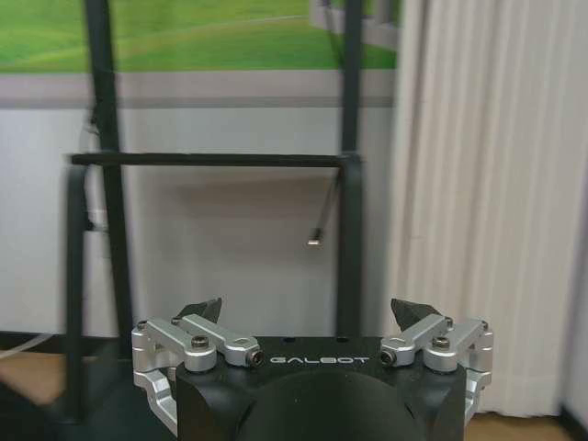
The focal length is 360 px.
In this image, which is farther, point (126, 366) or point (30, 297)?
point (30, 297)

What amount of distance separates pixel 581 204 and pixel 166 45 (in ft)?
3.124

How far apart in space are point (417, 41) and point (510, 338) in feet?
2.079

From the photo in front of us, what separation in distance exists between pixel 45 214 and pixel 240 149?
569 mm

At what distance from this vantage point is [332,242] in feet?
2.980

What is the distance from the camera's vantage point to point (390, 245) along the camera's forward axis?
0.758 metres

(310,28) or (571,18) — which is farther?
(310,28)

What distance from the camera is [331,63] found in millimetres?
825

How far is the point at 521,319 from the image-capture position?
2.438 ft

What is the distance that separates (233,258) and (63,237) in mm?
394

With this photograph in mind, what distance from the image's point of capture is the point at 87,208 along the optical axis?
0.679 meters

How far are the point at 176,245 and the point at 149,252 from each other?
0.265ft

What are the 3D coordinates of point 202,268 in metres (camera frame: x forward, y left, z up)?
(0.958, 0.229, -0.121)

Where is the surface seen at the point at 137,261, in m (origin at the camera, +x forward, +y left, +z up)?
(0.972, 0.409, -0.103)

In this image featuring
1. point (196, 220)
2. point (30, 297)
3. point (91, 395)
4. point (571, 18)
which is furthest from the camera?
point (30, 297)

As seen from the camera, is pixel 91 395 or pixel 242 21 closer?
pixel 91 395

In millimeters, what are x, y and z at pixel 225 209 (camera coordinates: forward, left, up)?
(918, 161, 34)

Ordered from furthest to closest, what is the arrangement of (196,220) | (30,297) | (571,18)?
1. (30,297)
2. (196,220)
3. (571,18)

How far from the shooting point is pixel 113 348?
920mm

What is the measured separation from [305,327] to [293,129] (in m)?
0.515

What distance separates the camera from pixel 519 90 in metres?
0.663

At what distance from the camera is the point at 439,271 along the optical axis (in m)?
0.741

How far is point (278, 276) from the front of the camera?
0.941 m
